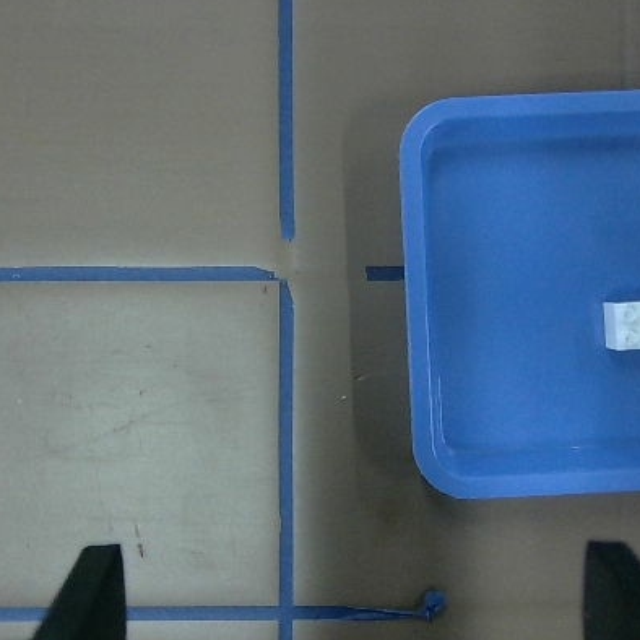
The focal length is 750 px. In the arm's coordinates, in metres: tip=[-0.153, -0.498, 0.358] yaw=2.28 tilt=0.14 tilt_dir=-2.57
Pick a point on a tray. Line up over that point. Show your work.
Tray: pixel (553, 205)
Going straight down, the gripper lands at: (313, 375)
Offset right in the picture ≈ 0.171 m
Offset up in the picture ≈ 0.114 m
Picture right, in the arm's axes = (cos(yaw), sin(yaw)) = (cos(2.28), sin(2.28)) = (-0.651, 0.759)
Picture up, in the arm's axes = (-sin(yaw), cos(yaw)) = (-0.759, -0.651)
Move = offset right × picture right + offset up × picture up = 0.171 × (-0.651, 0.759) + 0.114 × (-0.759, -0.651) = (-0.198, 0.056) m
Goal = tip + move = (-0.153, -0.498) + (-0.198, 0.056) = (-0.351, -0.442) m
Distance to move = √((-0.198)² + 0.056²) = 0.206 m
Lined up before moving (within 0.02 m)? 0.206 ≥ 0.02, so no
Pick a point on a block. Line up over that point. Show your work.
Block: pixel (632, 325)
Going straight down, the gripper lands at: (313, 375)
Offset right in the picture ≈ 0.215 m
Offset up in the picture ≈ 0.030 m
Picture right, in the arm's axes = (cos(yaw), sin(yaw)) = (cos(2.28), sin(2.28)) = (-0.651, 0.759)
Picture up, in the arm's axes = (-sin(yaw), cos(yaw)) = (-0.759, -0.651)
Move = offset right × picture right + offset up × picture up = 0.215 × (-0.651, 0.759) + 0.030 × (-0.759, -0.651) = (-0.163, 0.144) m
Goal = tip + move = (-0.153, -0.498) + (-0.163, 0.144) = (-0.316, -0.354) m
Distance to move = √((-0.163)² + 0.144²) = 0.217 m
Lined up before moving (within 0.02 m)? 0.217 ≥ 0.02, so no
